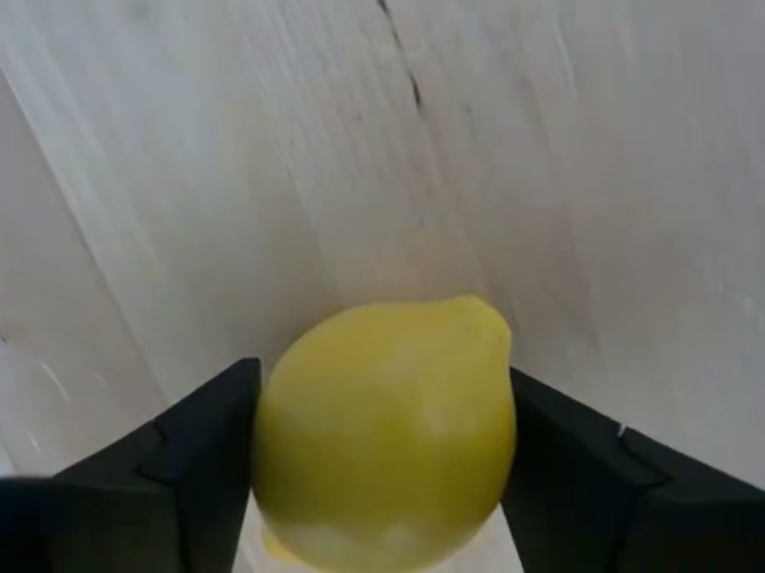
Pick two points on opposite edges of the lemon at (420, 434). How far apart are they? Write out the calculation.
Physical span ~ 4.0 cm
Endpoints: (254, 434), (515, 434)
Span in the image = 515 - 254 = 261 px
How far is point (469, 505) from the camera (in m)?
0.073
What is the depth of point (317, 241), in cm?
9.6
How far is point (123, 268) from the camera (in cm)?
10.2
